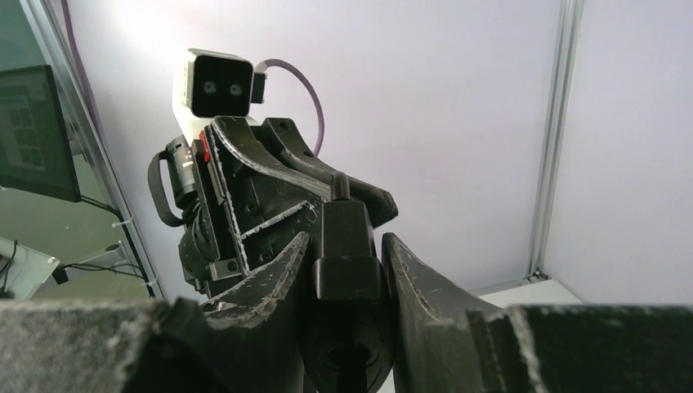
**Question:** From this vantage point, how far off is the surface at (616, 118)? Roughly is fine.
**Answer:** 72 centimetres

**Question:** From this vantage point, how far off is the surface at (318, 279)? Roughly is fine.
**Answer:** 10 centimetres

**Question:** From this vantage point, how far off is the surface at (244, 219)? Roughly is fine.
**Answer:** 17 centimetres

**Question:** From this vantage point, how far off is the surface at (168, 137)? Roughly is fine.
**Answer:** 68 centimetres

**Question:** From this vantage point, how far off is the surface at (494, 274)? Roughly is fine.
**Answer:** 105 centimetres

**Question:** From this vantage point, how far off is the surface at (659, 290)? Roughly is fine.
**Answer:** 70 centimetres

